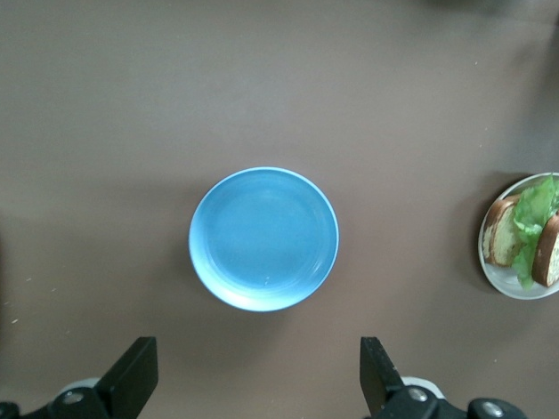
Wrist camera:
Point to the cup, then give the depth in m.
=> The camera can't see the cup from here.
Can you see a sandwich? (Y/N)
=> Y
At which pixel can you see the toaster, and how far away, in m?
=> I don't see the toaster anywhere in the frame.
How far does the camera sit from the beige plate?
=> 0.534 metres
